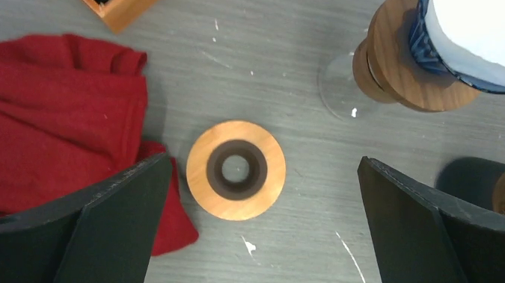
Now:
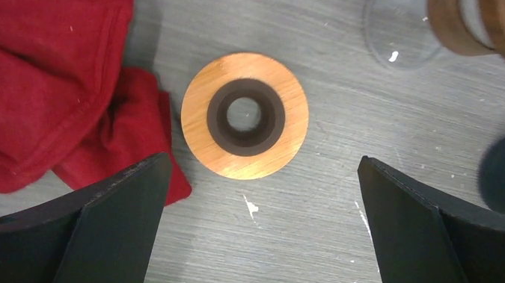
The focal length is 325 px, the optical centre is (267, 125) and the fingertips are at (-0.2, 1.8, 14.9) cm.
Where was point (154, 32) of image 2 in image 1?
[161, 113]
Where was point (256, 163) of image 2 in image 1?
[248, 205]
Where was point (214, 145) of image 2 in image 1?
[214, 194]
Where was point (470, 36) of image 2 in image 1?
[382, 90]
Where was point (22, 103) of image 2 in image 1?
[68, 175]
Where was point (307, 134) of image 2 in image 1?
[287, 178]
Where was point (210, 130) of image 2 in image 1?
[210, 183]
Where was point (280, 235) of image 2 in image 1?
[276, 269]
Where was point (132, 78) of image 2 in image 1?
[147, 149]
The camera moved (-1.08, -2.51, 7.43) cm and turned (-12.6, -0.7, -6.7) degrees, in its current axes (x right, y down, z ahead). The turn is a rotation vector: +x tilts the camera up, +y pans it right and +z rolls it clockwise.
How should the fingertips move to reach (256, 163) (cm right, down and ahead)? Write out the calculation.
In image 1: (248, 205)
Lens distortion: small
Without the rotation = (248, 205) rotated by (12.6, 0.7, 6.7) degrees = (248, 130)
Shift in y = 130 - 163 = -33 px
Pixels from centre = 130 - 125 = 5 px
Depth = (focal length * move down - pixels from centre * move ahead) / shift = (325 * (-2.51) - 5 * 7.43) / (-33) = (-815.75 - 37.15) / (-33) = -852.9 / (-33) = 25.8 cm
Right of the camera = (x - centre x) * depth / focal length = (256 - 267) * 25.8 / 325 = -0.9 cm
Down from the camera = (y - centre y) * depth / focal length = (163 - 125) * 25.8 / 325 = 3.0 cm
Offset = (right, down, depth) - fingertips = (-0.9, 3.0, 25.8) - (-0.2, 1.8, 14.9) = (-0.7, 1.2, 10.9) cm
Between the fingers? no
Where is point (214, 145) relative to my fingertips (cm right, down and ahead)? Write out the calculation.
In image 1: (214, 194)
Lens distortion: small
Without the rotation = (214, 194) rotated by (12.6, 0.7, 6.7) degrees = (216, 115)
Shift in y = 115 - 145 = -30 px
Pixels from centre = 115 - 125 = -10 px
Depth = (focal length * move down - pixels from centre * move ahead) / shift = (325 * (-2.51) - (-10) * 7.43) / (-30) = (-815.75 - (-74.3)) / (-30) = -741.45 / (-30) = 24.7 cm
Right of the camera = (x - centre x) * depth / focal length = (214 - 267) * 24.7 / 325 = -4.0 cm
Down from the camera = (y - centre y) * depth / focal length = (145 - 125) * 24.7 / 325 = 1.5 cm
Offset = (right, down, depth) - fingertips = (-4.0, 1.5, 24.7) - (-0.2, 1.8, 14.9) = (-3.8, -0.3, 9.8) cm
Between the fingers? no
